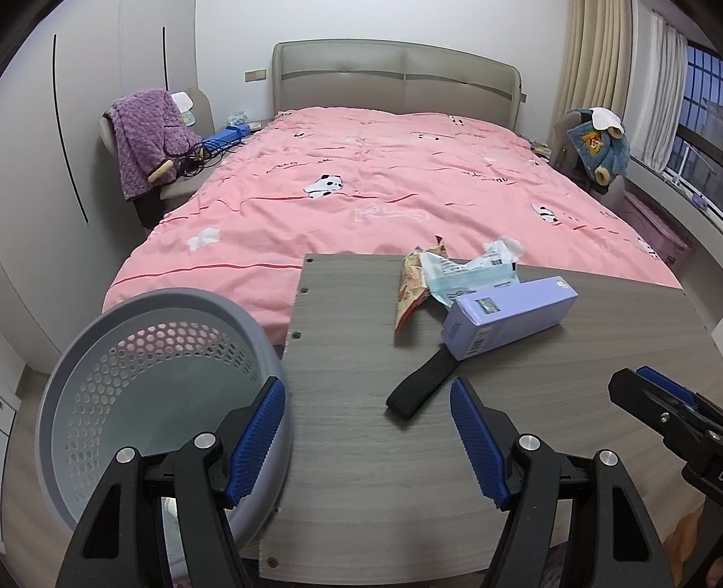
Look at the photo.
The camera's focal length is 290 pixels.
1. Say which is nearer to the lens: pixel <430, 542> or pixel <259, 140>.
Pixel <430, 542>
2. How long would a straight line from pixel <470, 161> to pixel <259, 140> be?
0.909 m
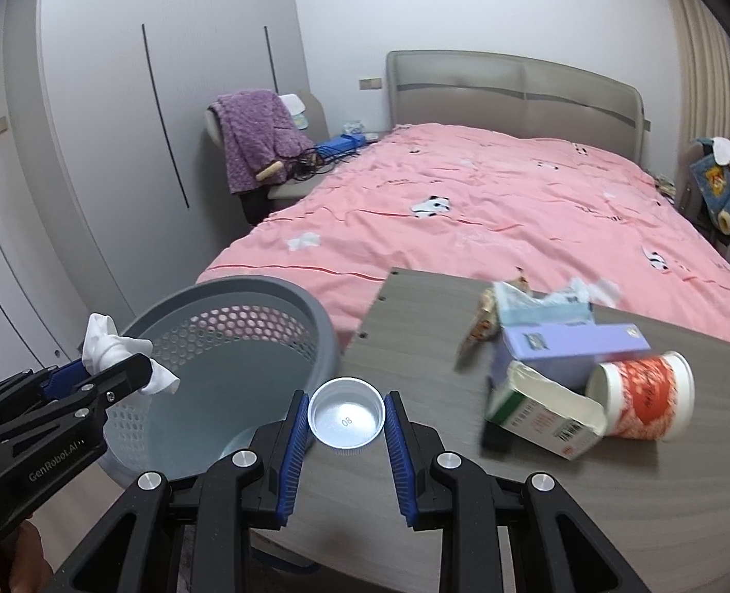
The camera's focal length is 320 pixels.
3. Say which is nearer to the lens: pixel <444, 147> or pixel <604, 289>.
Pixel <604, 289>
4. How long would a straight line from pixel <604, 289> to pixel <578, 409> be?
0.362 m
